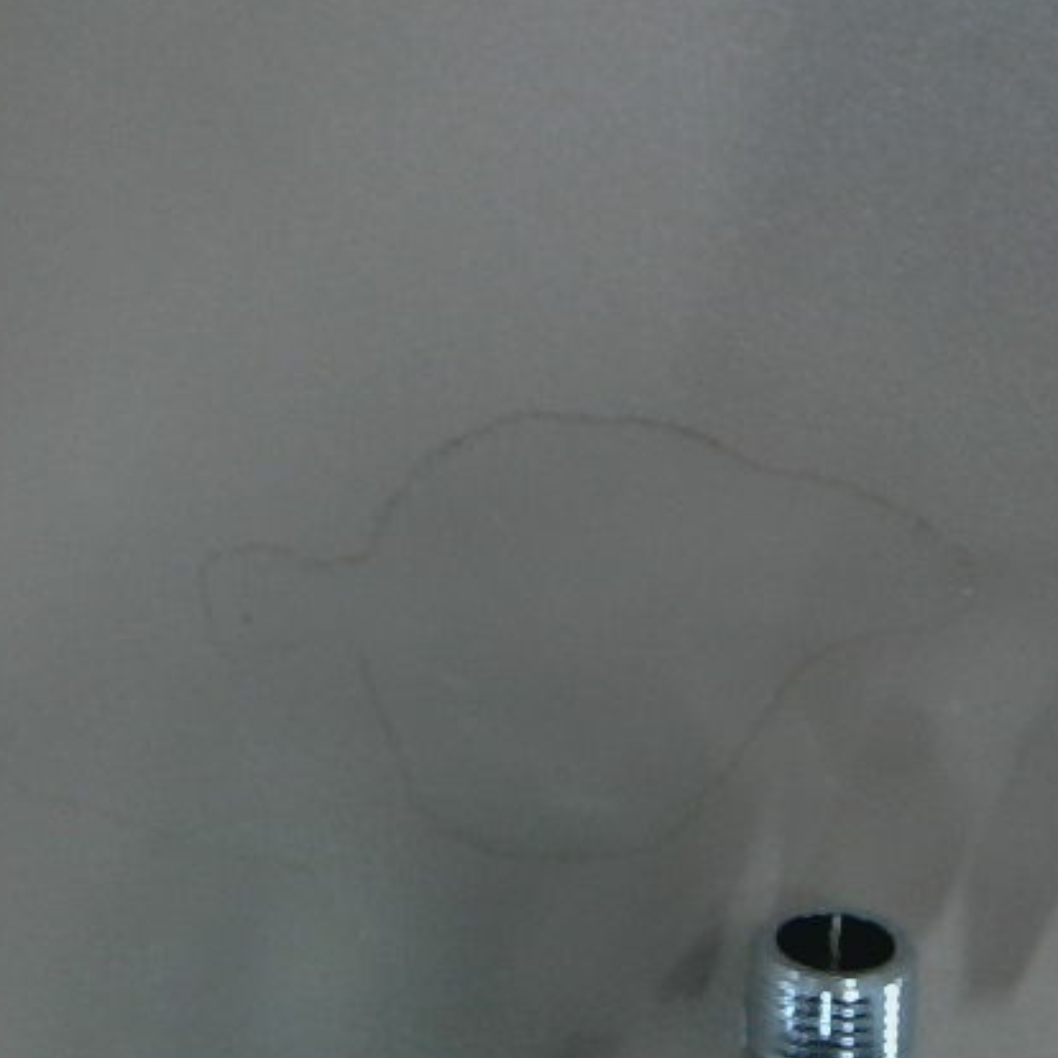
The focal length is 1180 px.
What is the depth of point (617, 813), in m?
0.175
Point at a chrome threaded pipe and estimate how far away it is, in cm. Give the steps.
Pixel: (831, 982)
Endpoints: (750, 1019), (908, 1019)
Size in pixels = 908 - 750 = 158 px
Physical size ≈ 2.0 cm
Distance = focal length × physical size / size in pixels = 1180 × 2.0 / 158 = 14.9 cm
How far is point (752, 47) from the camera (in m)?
0.151
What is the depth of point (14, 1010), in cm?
18.7
